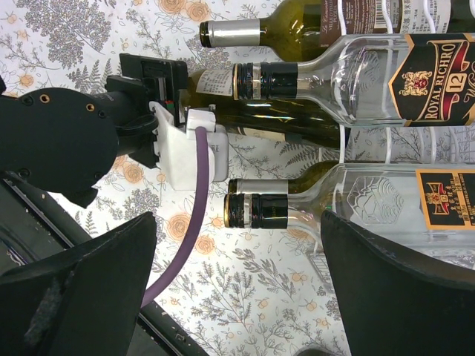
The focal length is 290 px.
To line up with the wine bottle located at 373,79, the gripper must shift right.
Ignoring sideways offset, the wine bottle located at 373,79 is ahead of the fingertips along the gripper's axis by 10.1 cm.
